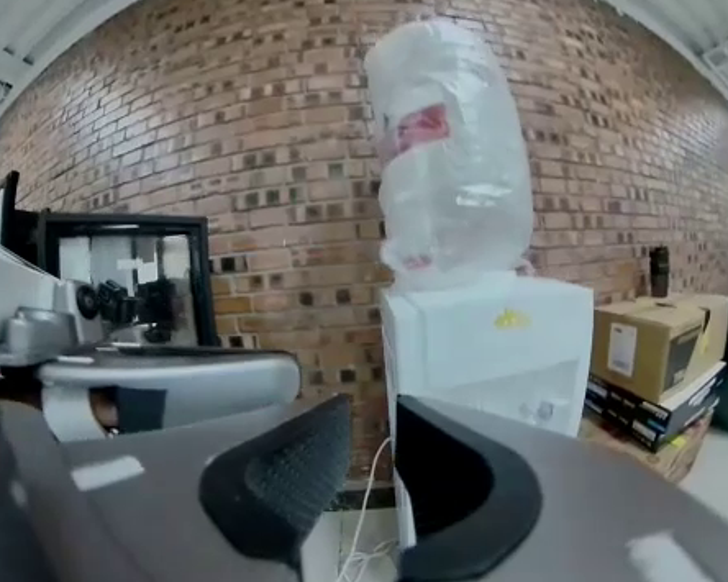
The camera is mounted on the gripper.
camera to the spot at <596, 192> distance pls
approx. 648 mm
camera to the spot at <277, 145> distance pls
approx. 638 mm
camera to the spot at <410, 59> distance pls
approx. 288 mm
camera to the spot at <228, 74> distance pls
approx. 606 mm
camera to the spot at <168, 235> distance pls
approx. 482 mm
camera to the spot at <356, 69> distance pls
approx. 609 mm
